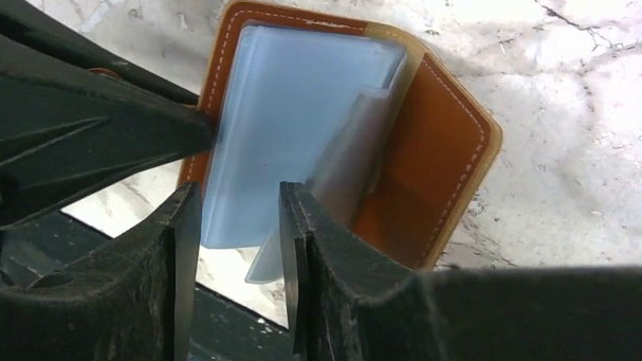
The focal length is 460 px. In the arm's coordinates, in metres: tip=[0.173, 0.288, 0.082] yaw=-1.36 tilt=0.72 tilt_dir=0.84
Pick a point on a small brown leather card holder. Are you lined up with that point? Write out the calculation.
Small brown leather card holder: at (444, 141)
Where the gripper would land if lowered straight down: (271, 167)
Error right in the picture ≈ 0.057 m
Error up in the picture ≈ 0.015 m
Picture right, in the arm's axes = (cos(yaw), sin(yaw)) = (cos(-1.36), sin(-1.36)) = (0.209, -0.978)
Picture up, in the arm's axes = (-sin(yaw), cos(yaw)) = (0.978, 0.209)
Move = error right × picture right + error up × picture up = 0.057 × (0.209, -0.978) + 0.015 × (0.978, 0.209) = (0.027, -0.053) m
Target = tip + move = (0.173, 0.288) + (0.027, -0.053) = (0.200, 0.235) m
Length of the move = √(0.027² + (-0.053)²) = 0.059 m
Lined up (within 0.02 m)? 0.059 ≥ 0.02, so no
